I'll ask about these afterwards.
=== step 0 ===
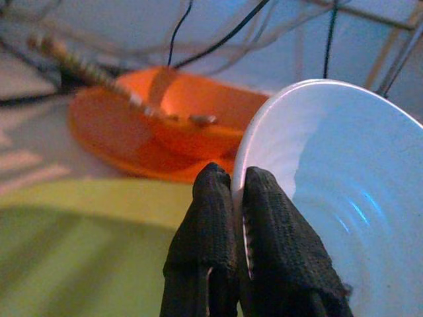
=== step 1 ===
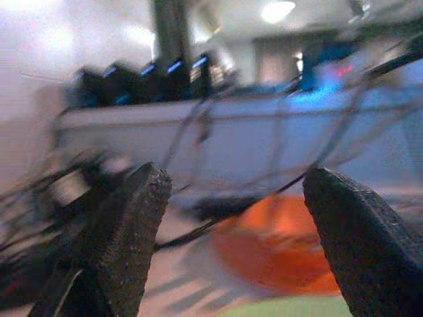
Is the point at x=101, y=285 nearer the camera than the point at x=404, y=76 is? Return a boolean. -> true
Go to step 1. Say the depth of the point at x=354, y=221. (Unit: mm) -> 71mm
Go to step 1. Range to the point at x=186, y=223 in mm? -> 515mm
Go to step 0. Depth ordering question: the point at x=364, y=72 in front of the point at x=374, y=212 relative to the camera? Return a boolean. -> false
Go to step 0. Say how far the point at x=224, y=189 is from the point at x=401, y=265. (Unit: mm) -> 135mm
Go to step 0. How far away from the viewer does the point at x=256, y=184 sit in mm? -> 79mm
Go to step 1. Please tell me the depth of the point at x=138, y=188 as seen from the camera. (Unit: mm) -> 80mm
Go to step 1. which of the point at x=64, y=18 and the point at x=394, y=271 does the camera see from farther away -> the point at x=64, y=18
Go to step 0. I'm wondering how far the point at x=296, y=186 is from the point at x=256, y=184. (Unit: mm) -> 87mm
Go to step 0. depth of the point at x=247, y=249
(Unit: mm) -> 69mm
